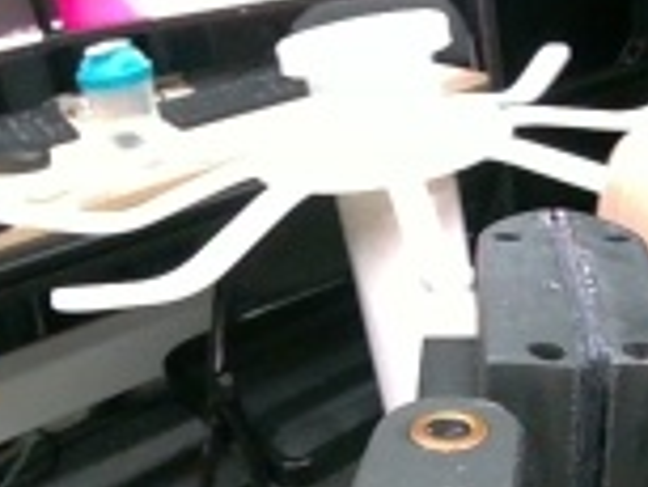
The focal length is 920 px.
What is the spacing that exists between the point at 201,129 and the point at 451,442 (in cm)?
135.7

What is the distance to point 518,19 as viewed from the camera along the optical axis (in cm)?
157.9

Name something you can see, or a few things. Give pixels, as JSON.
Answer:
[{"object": "hook crown", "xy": [379, 146]}]

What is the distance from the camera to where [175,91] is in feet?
5.236

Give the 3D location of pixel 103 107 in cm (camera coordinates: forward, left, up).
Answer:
(123.6, 26.8, 16.9)

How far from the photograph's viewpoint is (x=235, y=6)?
64.92 inches

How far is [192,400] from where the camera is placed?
1.359m

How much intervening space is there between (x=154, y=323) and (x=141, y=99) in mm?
597

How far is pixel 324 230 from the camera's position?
1.123 metres

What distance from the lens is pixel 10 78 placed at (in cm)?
159.8

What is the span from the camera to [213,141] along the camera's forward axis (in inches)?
52.58

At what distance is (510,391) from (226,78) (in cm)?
158.2

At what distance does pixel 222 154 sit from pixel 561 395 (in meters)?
1.223

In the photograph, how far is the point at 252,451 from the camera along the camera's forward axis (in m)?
1.220

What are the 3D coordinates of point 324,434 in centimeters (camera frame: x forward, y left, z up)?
(120.8, -0.4, -24.9)
